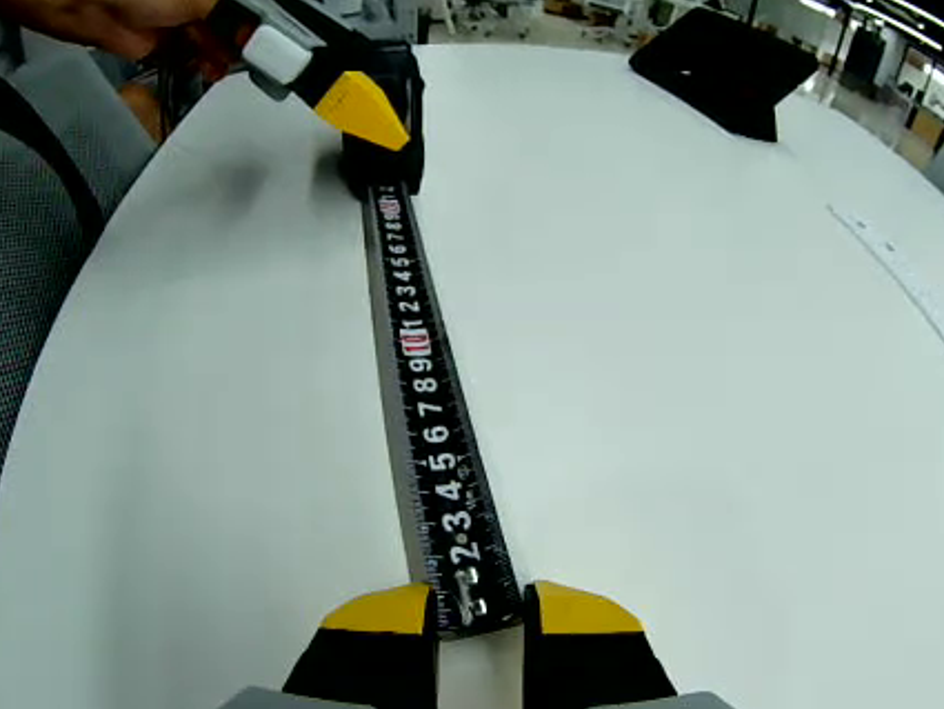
Input: Let me know whether the tape measure exceeds 15 millimetres in width. Answer in JSON.
Output: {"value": true}
Input: camera to the tape measure distance pls
(in millimeters) Answer in JSON.
Output: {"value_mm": 120}
